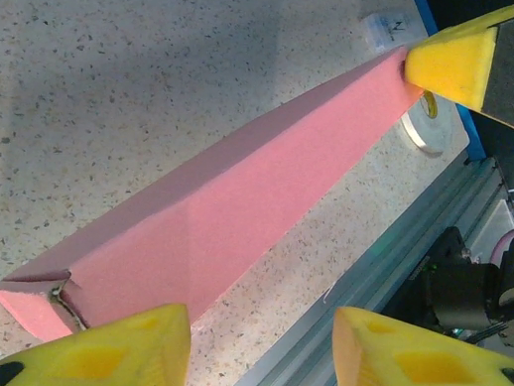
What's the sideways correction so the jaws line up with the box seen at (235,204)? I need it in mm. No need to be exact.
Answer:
left by 8 mm
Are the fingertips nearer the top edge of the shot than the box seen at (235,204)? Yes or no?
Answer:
no
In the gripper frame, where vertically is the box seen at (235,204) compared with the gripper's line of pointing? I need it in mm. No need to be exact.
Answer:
up by 13 mm
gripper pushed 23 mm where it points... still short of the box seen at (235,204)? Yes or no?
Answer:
yes
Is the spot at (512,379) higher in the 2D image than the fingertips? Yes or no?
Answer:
no
